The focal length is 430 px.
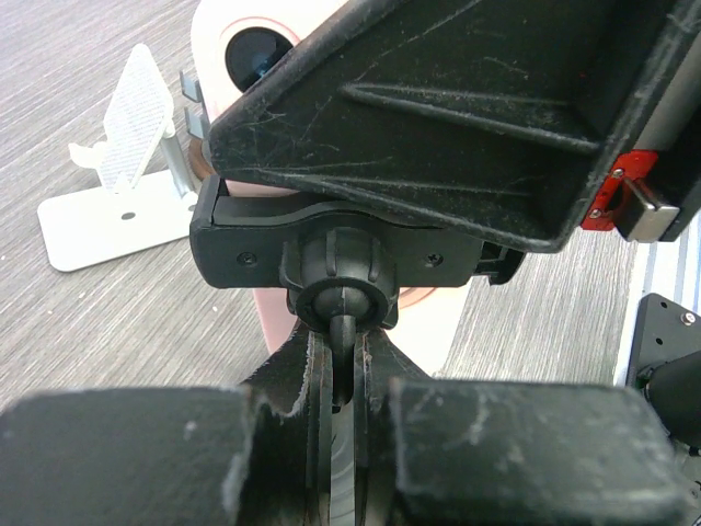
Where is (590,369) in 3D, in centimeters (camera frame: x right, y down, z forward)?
(19.1, 8.3, 33.9)

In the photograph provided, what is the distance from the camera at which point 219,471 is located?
0.099ft

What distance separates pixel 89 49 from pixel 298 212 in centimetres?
44.4

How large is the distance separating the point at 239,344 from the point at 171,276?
0.074 metres

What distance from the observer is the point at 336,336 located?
0.105 meters

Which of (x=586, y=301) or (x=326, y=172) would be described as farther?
(x=586, y=301)

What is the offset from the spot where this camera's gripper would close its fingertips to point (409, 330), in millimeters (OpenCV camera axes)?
(24, 5, 2)

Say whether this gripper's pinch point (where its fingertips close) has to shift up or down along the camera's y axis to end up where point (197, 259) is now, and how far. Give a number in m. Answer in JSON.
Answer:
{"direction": "up", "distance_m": 0.020}

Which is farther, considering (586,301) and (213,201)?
(586,301)

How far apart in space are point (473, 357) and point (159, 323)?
0.754ft

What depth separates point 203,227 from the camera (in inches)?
4.22

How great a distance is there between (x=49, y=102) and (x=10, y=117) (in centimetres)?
3.3

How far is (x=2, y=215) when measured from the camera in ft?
1.033

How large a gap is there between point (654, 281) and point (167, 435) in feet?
1.556

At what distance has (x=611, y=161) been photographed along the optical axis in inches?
2.97

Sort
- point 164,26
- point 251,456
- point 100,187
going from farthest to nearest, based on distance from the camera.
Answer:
point 164,26, point 100,187, point 251,456

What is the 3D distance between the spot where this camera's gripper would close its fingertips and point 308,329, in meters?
0.033

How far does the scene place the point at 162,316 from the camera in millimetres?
299

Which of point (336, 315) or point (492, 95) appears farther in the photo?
point (336, 315)

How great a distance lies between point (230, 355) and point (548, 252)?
0.246 meters

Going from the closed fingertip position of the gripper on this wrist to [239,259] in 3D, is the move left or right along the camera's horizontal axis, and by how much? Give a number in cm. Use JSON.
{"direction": "left", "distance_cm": 2.7}

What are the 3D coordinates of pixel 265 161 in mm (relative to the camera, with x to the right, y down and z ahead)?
(-19, -23, 95)

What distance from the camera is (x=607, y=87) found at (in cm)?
7.3

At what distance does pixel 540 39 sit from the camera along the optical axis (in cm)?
7.5

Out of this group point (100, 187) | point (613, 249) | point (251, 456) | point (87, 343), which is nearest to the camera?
point (251, 456)

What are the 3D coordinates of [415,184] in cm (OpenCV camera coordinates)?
(1.4, -1.8, 9.6)

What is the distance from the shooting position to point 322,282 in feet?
0.338
